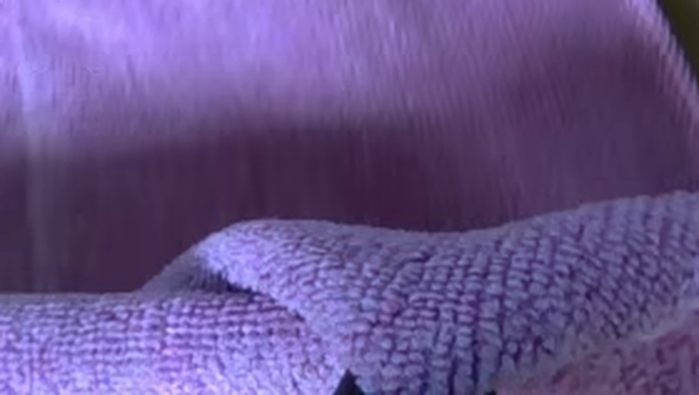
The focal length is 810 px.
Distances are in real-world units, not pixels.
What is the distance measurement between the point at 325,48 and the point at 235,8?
0.03 m

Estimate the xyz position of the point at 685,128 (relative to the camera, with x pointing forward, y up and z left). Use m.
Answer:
(0.154, 0.013, -0.066)

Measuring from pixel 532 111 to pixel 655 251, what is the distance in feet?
0.23

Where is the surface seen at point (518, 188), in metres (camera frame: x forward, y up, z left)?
(0.169, 0.002, -0.036)

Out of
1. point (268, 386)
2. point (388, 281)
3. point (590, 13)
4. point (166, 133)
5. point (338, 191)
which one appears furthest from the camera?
point (166, 133)

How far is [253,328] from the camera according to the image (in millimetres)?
136

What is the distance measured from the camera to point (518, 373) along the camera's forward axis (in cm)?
8.7

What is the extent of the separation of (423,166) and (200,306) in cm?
6.0

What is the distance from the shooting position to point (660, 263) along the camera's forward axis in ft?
0.34

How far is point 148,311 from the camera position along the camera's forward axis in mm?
151

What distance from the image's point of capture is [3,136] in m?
0.24

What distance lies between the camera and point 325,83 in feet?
0.62

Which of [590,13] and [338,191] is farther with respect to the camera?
[338,191]

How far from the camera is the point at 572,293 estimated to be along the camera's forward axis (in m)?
0.09

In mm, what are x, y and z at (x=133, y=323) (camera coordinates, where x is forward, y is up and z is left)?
(152, -22, 38)

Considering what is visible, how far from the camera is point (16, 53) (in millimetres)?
238

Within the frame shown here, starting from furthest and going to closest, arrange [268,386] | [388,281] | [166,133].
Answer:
[166,133]
[268,386]
[388,281]

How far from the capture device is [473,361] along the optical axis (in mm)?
83

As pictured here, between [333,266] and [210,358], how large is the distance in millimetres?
50

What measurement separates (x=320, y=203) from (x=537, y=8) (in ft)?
0.22

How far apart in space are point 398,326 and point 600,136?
0.09 m

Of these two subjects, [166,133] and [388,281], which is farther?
[166,133]
